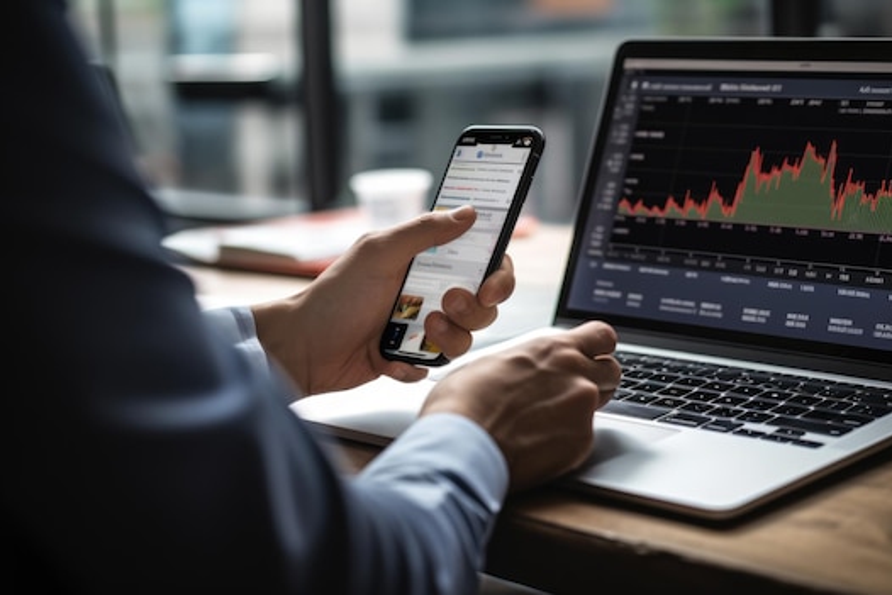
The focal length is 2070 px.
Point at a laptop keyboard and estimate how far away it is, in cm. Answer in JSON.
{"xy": [748, 399], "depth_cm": 116.8}
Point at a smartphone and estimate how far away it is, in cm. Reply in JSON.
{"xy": [482, 246], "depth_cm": 122.4}
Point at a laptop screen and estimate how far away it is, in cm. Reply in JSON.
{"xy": [813, 194], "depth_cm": 126.2}
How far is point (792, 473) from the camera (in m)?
1.04
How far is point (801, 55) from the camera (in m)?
1.29
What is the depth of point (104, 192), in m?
0.87
